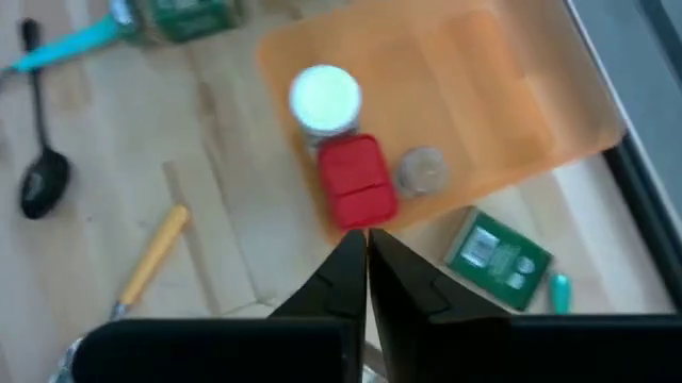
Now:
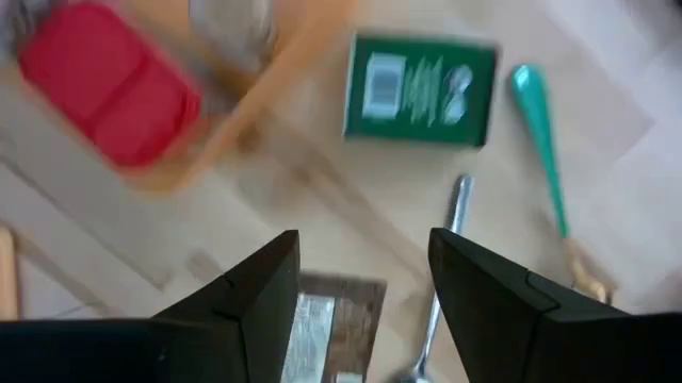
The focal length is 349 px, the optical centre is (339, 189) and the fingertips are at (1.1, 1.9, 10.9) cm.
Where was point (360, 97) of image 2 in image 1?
[465, 247]
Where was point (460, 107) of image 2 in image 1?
[519, 282]
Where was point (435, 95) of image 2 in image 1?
[508, 268]
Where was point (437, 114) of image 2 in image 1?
[504, 279]
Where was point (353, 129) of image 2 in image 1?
[454, 262]
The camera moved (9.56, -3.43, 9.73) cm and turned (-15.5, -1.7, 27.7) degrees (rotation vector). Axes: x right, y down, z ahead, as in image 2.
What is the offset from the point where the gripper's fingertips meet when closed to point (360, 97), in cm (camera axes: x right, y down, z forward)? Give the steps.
In image 1: (465, 247)
Lens distortion: small
With the camera's turn undone = (465, 247) rotated by (15.5, 1.7, -27.7) degrees = (469, 86)
Shift in x = 469 - 360 = 109 px
Pixels from centre = 469 - 339 = 130 px
Depth = (focal length × move right - pixels from centre × move ahead) / shift = (349 × 9.56 - 130 × 9.73) / 109 = (3336.44 - 1264.9) / 109 = 2071.54 / 109 = 19.0 cm
Right of the camera = (x - centre x) × depth / focal length = (360 - 339) × 19.0 / 349 = 1.1 cm
Down from the camera = (y - centre y) × depth / focal length = (97 - 189) × 19.0 / 349 = -5.0 cm
From the fingertips = (right, down, depth) - fingertips = (1.1, -5.0, 19.0) - (1.1, 1.9, 10.9) = (0.0, -6.9, 8.1) cm
Between the fingers? no
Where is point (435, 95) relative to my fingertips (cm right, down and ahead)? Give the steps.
In image 1: (508, 268)
Lens distortion: small
With the camera's turn undone = (508, 268) rotated by (15.5, 1.7, -27.7) degrees = (517, 85)
Shift in x = 517 - 435 = 82 px
Pixels from centre = 517 - 339 = 178 px
Depth = (focal length × move right - pixels from centre × move ahead) / shift = (349 × 9.56 - 178 × 9.73) / 82 = (3336.44 - 1731.94) / 82 = 1604.5 / 82 = 19.6 cm
Right of the camera = (x - centre x) × depth / focal length = (435 - 339) × 19.6 / 349 = 5.4 cm
Down from the camera = (y - centre y) × depth / focal length = (95 - 189) × 19.6 / 349 = -5.3 cm
From the fingertips = (right, down, depth) - fingertips = (5.4, -5.3, 19.6) - (1.1, 1.9, 10.9) = (4.3, -7.2, 8.7) cm
Between the fingers? no
